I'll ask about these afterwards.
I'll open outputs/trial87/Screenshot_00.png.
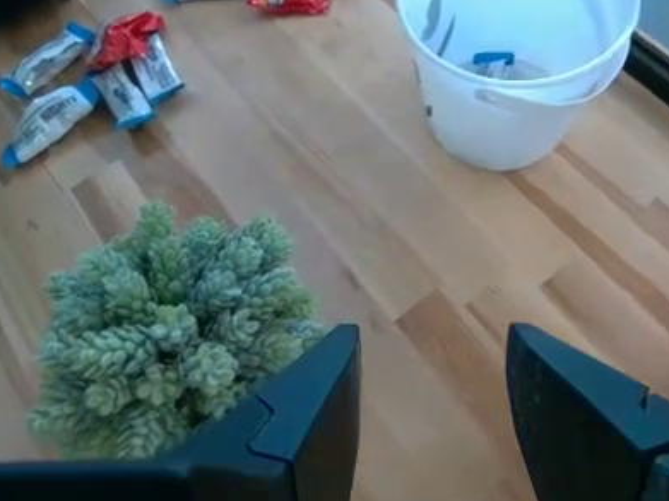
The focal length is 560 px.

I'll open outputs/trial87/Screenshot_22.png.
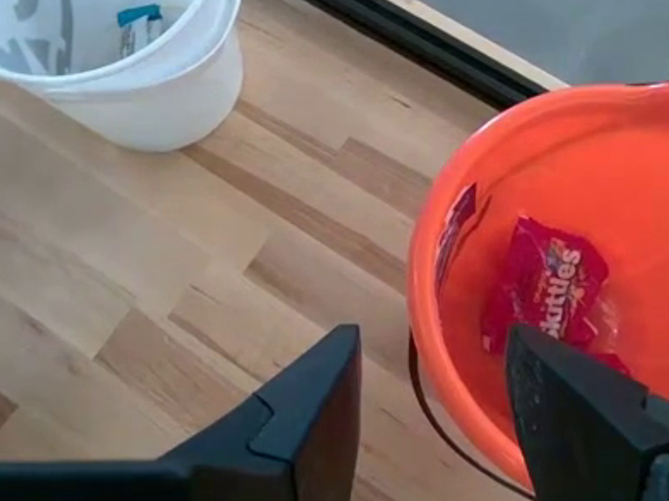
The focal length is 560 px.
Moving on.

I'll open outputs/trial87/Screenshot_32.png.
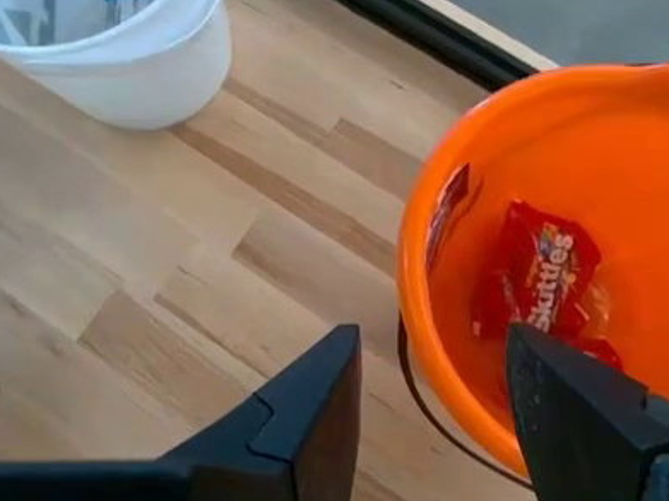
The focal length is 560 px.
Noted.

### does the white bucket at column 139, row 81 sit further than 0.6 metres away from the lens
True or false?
false

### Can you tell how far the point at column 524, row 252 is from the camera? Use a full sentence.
The depth of the point at column 524, row 252 is 0.308 metres.

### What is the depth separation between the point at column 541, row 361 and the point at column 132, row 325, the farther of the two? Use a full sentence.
The depth offset of the point at column 132, row 325 relative to the point at column 541, row 361 is 0.255 metres.

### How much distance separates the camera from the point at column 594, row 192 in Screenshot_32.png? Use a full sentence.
Looking through the camera, the point at column 594, row 192 in Screenshot_32.png is about 0.280 metres away.

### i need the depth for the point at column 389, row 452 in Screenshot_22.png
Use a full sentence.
From the lens, the point at column 389, row 452 in Screenshot_22.png is about 0.318 metres away.

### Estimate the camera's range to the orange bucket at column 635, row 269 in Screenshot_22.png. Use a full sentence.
The image puts the orange bucket at column 635, row 269 in Screenshot_22.png at a depth of 0.298 metres.

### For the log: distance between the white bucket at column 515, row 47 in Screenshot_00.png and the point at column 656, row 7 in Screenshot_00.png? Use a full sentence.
Measured in 3D, the distance from the white bucket at column 515, row 47 in Screenshot_00.png to the point at column 656, row 7 in Screenshot_00.png is 1.479 metres.

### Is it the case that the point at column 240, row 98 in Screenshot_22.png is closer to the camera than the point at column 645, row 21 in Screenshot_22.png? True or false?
true

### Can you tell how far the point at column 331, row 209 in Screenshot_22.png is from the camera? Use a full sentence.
The point at column 331, row 209 in Screenshot_22.png is at a depth of 0.358 metres.

